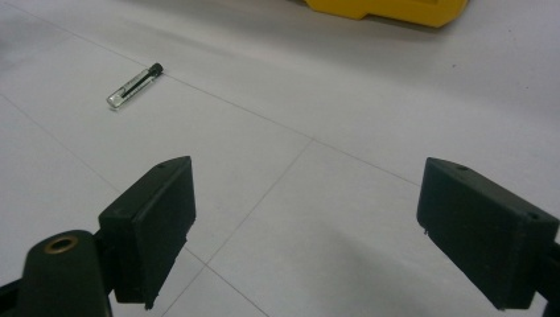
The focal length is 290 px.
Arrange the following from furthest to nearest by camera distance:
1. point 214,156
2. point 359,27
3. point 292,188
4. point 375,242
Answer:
point 359,27 > point 214,156 > point 292,188 > point 375,242

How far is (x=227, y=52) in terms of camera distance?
0.252m

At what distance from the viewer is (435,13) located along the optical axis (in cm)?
21.8

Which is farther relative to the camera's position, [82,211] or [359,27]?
[359,27]

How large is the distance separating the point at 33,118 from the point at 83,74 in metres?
0.057

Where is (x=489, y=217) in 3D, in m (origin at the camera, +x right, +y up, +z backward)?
(0.051, -0.014, -0.070)

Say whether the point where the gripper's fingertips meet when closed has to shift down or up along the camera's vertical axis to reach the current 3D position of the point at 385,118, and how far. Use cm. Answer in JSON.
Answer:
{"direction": "up", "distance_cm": 3.2}

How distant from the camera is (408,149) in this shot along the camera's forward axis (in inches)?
6.51

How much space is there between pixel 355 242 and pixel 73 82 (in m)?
0.269

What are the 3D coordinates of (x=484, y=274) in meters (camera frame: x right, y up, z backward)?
(0.052, -0.029, -0.072)

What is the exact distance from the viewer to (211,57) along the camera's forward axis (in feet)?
0.821

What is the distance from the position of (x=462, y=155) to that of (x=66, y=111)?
11.08 inches

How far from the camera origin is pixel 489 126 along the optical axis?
0.169 meters

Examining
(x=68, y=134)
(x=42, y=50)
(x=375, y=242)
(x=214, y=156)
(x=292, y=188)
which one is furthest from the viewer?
(x=42, y=50)

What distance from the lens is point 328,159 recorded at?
0.167 metres

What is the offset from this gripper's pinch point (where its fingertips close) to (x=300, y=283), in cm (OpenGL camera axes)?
(0.0, -4.9, -1.5)

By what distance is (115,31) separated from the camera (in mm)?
307

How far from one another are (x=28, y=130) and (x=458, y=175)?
11.00 inches

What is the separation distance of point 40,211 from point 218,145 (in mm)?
110

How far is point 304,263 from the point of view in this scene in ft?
0.434

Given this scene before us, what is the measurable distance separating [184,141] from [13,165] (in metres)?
0.120

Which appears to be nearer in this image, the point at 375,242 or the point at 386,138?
the point at 375,242

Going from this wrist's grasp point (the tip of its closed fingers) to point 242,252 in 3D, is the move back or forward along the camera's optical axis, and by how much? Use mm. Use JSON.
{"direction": "forward", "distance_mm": 26}

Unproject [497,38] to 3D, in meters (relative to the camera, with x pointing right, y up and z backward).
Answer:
(0.168, 0.092, -0.220)

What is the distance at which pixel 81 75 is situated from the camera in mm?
257

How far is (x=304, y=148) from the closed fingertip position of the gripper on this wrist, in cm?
6.4

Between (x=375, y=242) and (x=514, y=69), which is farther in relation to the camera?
(x=514, y=69)
